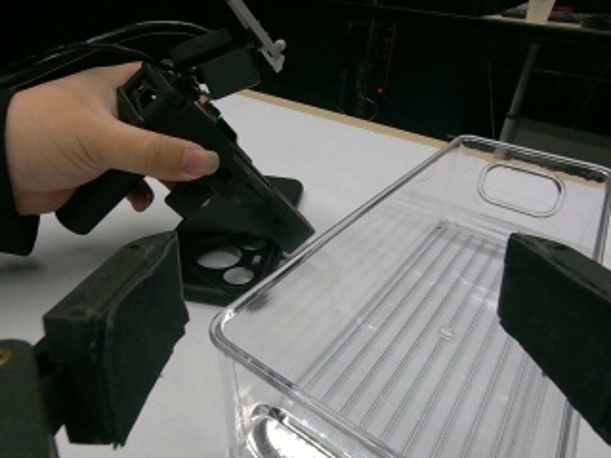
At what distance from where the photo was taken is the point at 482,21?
1045mm

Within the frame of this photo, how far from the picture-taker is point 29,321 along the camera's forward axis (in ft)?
0.72

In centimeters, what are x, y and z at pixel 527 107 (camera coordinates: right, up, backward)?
(84.7, 46.2, -156.9)

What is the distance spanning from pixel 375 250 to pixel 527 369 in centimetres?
9.8

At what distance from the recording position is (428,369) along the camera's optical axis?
0.679 ft

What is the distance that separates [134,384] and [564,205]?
30.6 cm

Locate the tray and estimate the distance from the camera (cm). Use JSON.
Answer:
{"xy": [337, 233], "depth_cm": 17.9}

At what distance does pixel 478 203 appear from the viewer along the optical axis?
1.065ft

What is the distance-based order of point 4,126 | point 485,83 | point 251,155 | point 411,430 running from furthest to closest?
point 485,83 > point 251,155 > point 4,126 > point 411,430

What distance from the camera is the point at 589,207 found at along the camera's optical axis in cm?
27.9

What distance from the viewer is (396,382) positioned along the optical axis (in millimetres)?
199

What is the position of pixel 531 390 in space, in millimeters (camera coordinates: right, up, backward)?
(109, -78, -199)

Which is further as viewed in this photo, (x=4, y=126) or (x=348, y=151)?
(x=348, y=151)

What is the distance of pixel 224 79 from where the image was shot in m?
0.23

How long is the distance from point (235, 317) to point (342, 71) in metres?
1.66

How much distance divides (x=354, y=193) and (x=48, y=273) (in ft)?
0.79

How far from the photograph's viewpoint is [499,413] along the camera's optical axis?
187mm

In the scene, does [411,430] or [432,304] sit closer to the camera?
[411,430]
